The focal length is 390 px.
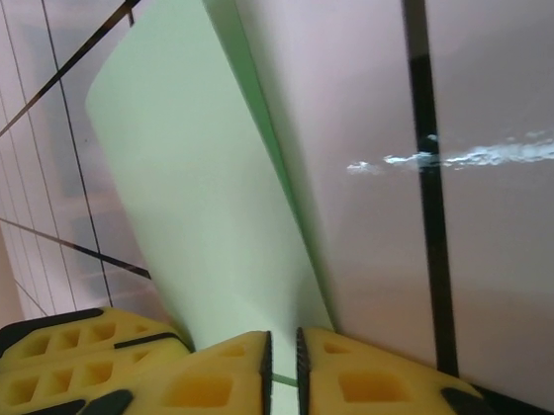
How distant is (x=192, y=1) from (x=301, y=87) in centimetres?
4.2

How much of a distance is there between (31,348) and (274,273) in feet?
0.355

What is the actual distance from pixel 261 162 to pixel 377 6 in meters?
0.043

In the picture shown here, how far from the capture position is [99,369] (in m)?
0.136

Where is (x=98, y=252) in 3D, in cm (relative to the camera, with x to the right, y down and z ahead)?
(-10.2, 2.6, 22.2)

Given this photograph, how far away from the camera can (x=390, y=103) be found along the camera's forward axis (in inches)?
2.62

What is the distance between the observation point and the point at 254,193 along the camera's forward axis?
0.328 feet

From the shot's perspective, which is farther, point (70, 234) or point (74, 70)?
point (70, 234)

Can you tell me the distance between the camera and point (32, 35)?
0.227m

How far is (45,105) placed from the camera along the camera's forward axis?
0.787ft

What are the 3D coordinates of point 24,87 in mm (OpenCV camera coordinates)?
(-179, -85, 273)

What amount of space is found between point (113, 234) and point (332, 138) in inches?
5.97

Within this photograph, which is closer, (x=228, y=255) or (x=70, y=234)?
(x=228, y=255)

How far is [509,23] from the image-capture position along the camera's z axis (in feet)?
0.168

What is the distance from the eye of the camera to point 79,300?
0.287 m

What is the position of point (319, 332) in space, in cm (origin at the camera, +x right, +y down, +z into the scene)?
(0.9, 2.7, 8.6)

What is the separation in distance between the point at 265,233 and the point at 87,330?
96 mm

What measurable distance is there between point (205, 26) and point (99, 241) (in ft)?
0.514

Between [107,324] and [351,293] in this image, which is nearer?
[351,293]

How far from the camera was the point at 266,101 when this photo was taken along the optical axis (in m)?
0.090

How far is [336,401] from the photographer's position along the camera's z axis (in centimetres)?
6.1

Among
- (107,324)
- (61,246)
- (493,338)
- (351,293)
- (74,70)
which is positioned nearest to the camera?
(493,338)

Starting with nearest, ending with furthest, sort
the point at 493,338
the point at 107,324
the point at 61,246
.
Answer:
the point at 493,338, the point at 107,324, the point at 61,246
